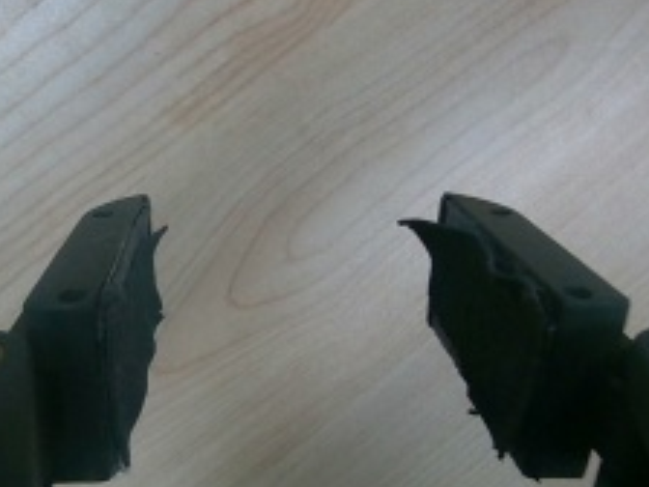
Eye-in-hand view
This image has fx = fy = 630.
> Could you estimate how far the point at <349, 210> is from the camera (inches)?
7.5 inches.
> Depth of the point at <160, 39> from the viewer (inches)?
7.0 inches.
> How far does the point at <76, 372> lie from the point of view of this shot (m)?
0.076 meters.
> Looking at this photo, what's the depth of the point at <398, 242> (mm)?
194 millimeters.
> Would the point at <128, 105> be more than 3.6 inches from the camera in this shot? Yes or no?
Yes.
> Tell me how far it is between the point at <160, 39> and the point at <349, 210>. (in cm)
7.4 centimeters.
